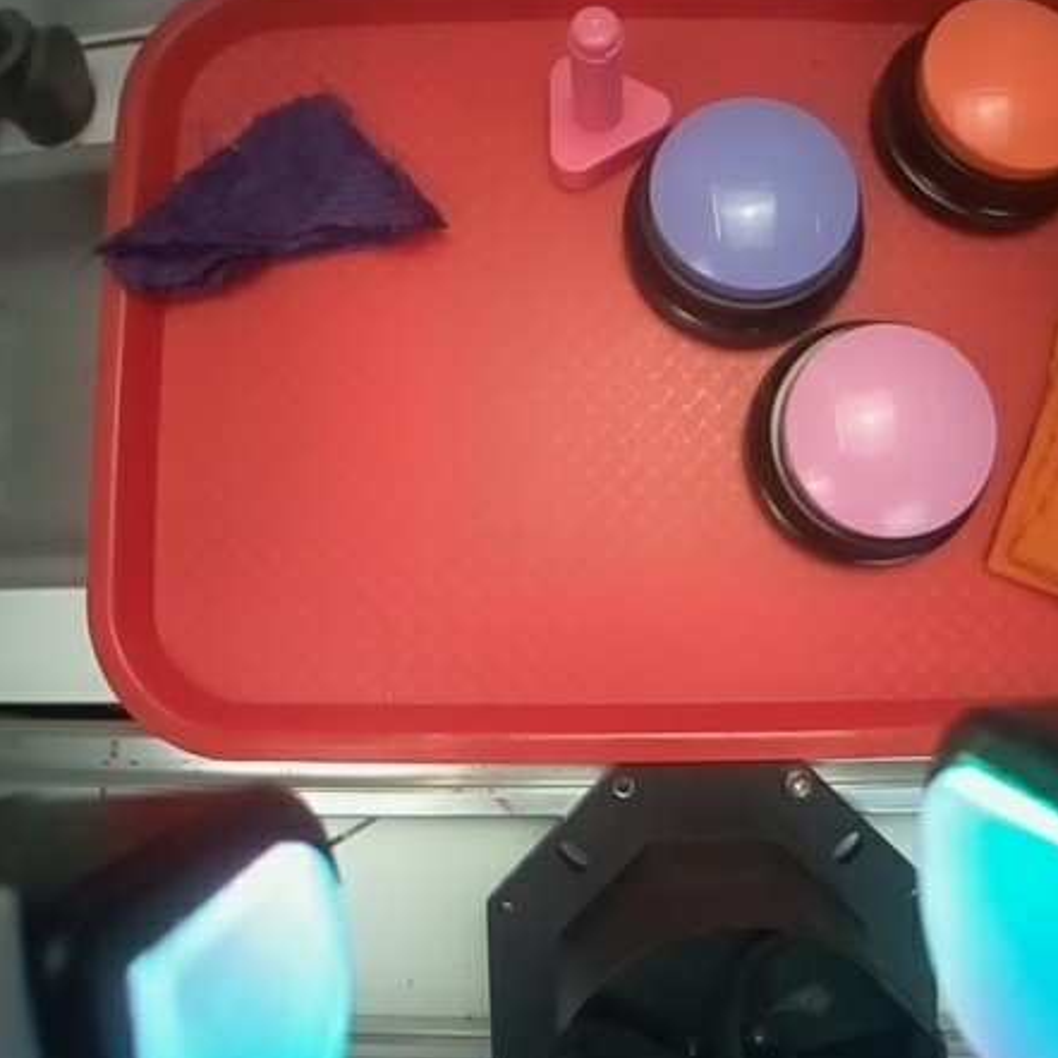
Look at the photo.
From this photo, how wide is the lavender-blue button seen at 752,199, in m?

0.072 metres.

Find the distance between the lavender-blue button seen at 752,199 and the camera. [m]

0.260 metres.

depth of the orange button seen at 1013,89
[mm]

260 millimetres.

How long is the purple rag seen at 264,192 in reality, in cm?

10.4 centimetres.

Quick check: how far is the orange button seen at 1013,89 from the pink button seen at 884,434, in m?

0.131 metres.

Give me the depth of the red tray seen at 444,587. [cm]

28.4 centimetres.

